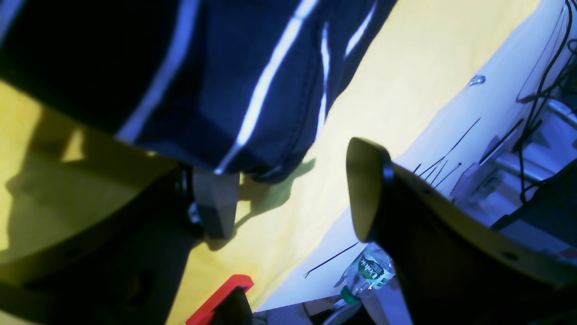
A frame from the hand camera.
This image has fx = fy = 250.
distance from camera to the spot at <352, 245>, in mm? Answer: ~355 mm.
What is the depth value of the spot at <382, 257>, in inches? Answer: ~16.0 in.
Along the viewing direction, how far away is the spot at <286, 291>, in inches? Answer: ~12.2 in.
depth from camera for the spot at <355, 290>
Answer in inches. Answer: ~17.1 in.
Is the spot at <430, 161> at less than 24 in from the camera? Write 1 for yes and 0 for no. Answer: 1
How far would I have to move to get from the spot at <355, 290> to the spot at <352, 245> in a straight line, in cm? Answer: ~13.7 cm.
